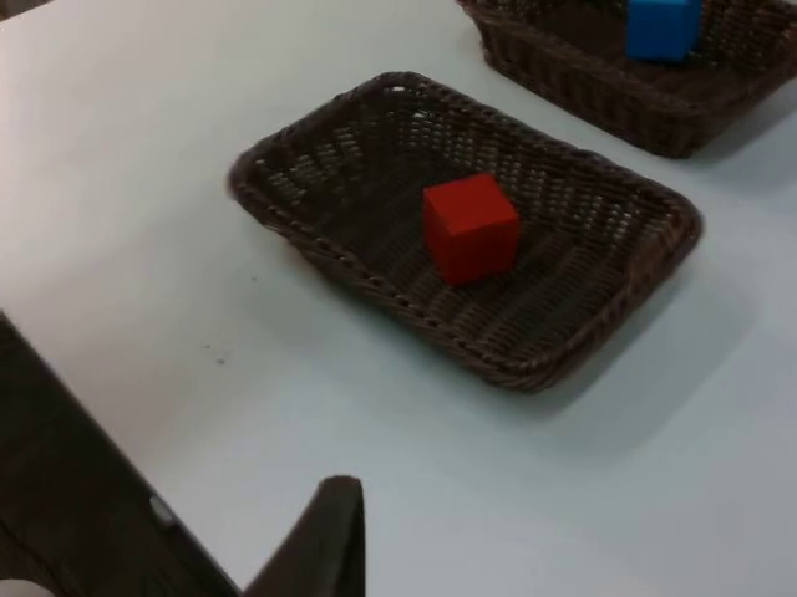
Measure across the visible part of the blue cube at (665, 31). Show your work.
Real size ≈ 6.0 cm
Opposite edges: (627, 31), (699, 31)
Size in the image = 699 - 627 = 72 px
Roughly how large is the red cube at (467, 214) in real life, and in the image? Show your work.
Real size ≈ 6.9 cm
Opposite edges: (458, 179), (484, 276)
Size in the image = √((484 - 458)² + (276 - 179)²) = 100 px
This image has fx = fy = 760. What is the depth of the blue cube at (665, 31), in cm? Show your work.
Depth = focal length · real size / size in the image = 760 · 6.0 / 72 = 63.3 cm
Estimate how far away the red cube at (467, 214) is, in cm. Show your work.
Depth = focal length · real size / size in the image = 760 · 6.9 / 100 = 52.4 cm
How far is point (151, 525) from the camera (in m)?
1.229
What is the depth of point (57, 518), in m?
1.262
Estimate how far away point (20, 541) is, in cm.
124.7
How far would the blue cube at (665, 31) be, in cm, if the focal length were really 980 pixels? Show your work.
Depth = focal length · real size / size in the image = 980 · 6.0 / 72 = 81.7 cm
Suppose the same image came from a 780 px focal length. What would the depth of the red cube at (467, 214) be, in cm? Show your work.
Depth = focal length · real size / size in the image = 780 · 6.9 / 100 = 53.8 cm
